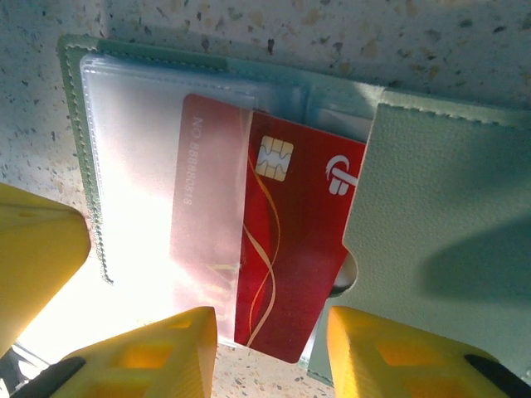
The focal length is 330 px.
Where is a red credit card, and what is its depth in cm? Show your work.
Location: (290, 249)
Edges: (242, 231), (345, 250)
Size in pixels = sqrt((345 - 242)^2 + (250 - 231)^2) = 105 px
Physical size: about 3.0 cm
Distance = focal length * physical size / size in pixels = 330 * 3.0 / 105 = 9.4 cm
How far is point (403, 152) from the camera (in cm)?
7.7
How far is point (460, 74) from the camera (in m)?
0.071
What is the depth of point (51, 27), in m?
0.112
